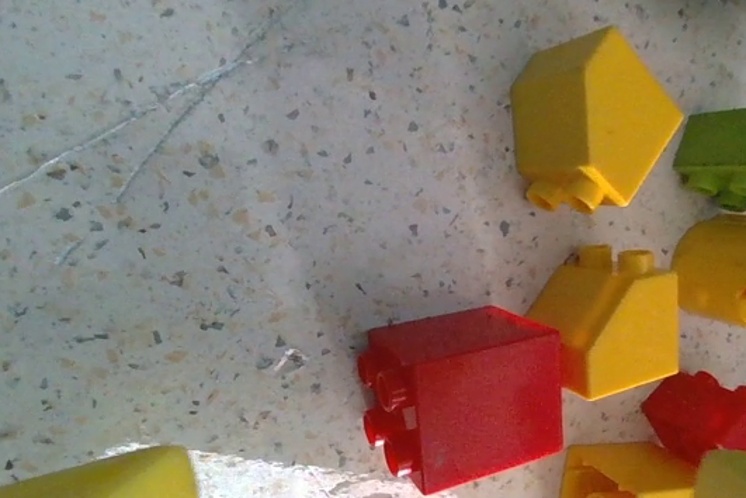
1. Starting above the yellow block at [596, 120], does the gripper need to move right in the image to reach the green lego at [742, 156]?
Yes.
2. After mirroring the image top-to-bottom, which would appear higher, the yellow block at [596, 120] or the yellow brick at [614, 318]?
The yellow brick.
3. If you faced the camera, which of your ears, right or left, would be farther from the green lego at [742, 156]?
Right.
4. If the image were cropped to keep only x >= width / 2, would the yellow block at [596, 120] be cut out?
No.
